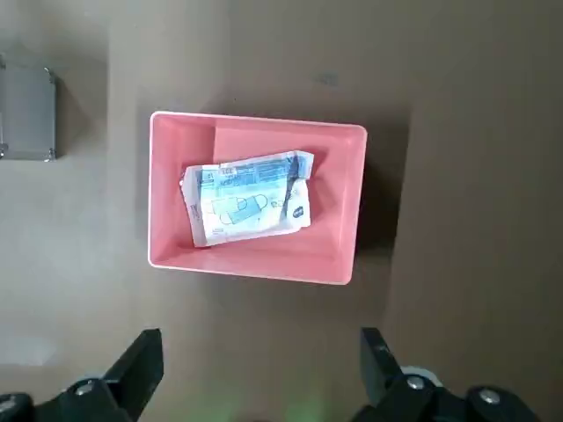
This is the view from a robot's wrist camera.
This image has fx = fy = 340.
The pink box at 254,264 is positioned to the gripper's left.
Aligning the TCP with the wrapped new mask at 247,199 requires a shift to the left.
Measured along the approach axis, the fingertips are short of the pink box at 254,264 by 40.5 cm.
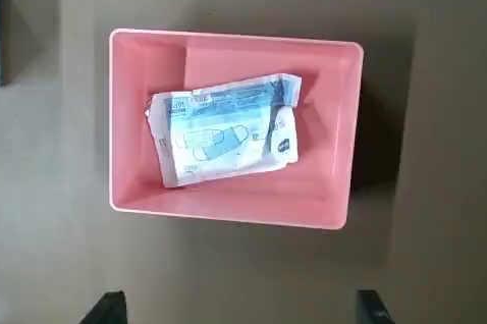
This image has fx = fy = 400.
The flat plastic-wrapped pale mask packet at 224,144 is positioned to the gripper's left.
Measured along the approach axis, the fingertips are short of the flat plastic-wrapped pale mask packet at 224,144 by 43.8 cm.
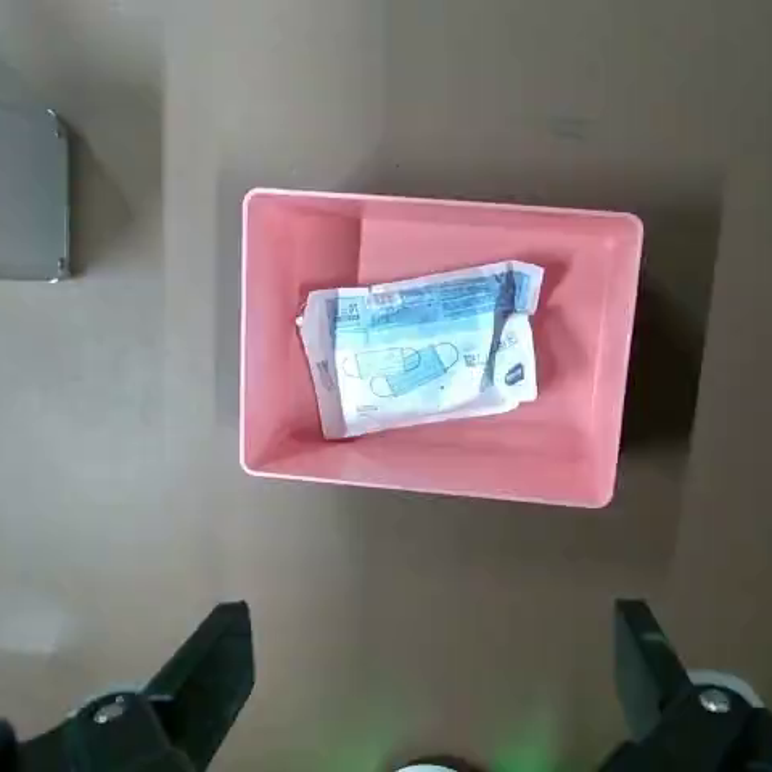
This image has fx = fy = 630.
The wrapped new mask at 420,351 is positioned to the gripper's left.
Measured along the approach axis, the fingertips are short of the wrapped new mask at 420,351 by 43.6 cm.
